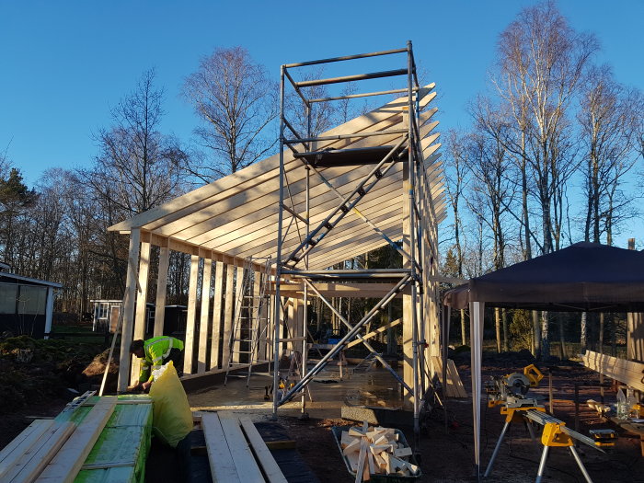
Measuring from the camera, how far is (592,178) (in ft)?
73.6

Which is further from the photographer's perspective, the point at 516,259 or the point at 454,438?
the point at 516,259

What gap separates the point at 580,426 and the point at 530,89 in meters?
17.0

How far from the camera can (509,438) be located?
22.5 feet

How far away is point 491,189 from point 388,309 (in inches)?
320

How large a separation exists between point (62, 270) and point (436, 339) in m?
31.7

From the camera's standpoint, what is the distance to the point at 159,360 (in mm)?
5672

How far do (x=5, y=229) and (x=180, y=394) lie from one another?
25.5m

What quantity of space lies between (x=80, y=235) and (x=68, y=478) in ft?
113

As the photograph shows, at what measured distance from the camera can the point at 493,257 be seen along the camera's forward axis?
93.3ft

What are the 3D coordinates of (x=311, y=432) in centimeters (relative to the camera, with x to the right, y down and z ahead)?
(-15, 267, 686)

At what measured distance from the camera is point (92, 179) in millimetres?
21297

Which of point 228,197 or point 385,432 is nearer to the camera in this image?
point 385,432

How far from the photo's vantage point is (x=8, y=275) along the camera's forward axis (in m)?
19.5

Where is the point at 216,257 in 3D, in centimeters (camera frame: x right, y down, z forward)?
(-261, 39, 1220)

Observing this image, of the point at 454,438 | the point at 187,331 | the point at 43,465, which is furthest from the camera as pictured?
the point at 187,331

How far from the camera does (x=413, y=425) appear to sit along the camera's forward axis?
6820 mm

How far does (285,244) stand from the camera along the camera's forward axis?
13141 millimetres

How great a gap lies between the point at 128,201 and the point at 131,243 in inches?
532

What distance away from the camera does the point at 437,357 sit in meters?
11.5

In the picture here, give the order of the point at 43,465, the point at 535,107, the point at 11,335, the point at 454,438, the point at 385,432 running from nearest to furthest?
the point at 43,465 < the point at 385,432 < the point at 454,438 < the point at 11,335 < the point at 535,107

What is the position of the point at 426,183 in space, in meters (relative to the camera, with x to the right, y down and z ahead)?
(2.21, -1.23, 10.40)

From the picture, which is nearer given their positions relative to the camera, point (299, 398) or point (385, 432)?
point (385, 432)
